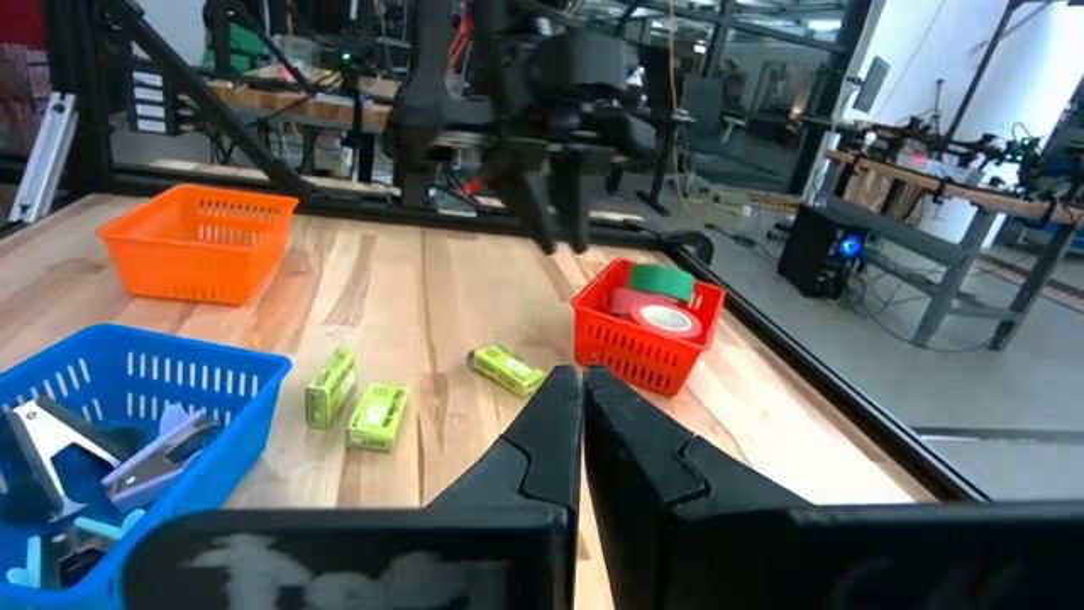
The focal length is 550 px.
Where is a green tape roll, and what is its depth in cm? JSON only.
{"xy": [652, 278], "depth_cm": 53.2}
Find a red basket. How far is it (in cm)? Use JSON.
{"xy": [649, 358], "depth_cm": 45.3}
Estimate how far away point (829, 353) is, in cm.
252.3
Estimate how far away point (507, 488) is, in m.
0.06
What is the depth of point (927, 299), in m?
3.18
